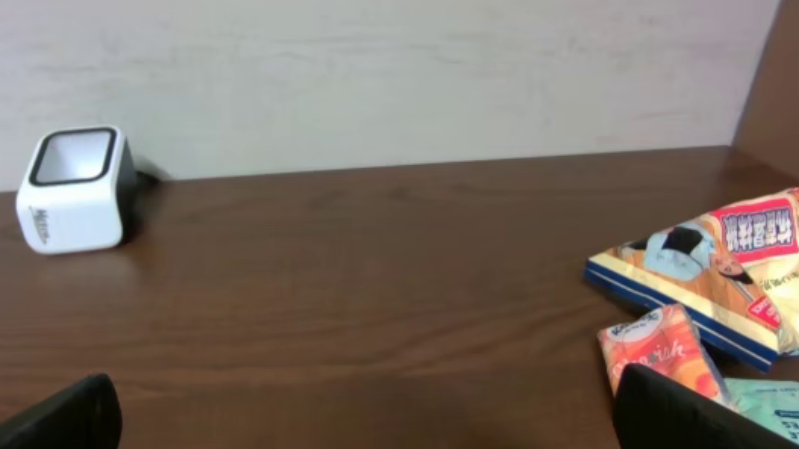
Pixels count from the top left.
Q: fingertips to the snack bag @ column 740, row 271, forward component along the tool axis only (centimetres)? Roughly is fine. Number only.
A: 20
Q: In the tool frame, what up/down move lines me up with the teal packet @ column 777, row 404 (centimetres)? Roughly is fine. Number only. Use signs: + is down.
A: 12
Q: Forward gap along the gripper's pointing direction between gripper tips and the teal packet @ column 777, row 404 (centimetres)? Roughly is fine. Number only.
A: 13
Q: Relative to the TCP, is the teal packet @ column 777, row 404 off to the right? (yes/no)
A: yes
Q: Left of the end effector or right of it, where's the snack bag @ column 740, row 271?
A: right
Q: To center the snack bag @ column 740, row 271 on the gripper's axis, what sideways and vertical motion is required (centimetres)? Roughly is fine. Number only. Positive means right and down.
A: 24, 8
